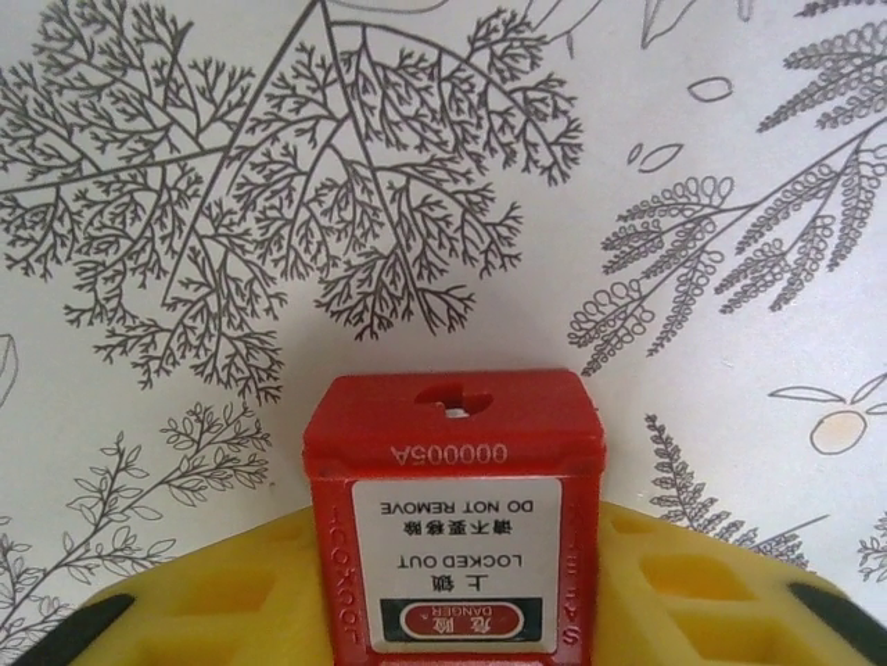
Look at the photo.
> What planar nudge makes the fingers point straight at the red padlock? Give it in inches.
0.0 inches left; 1.0 inches up.
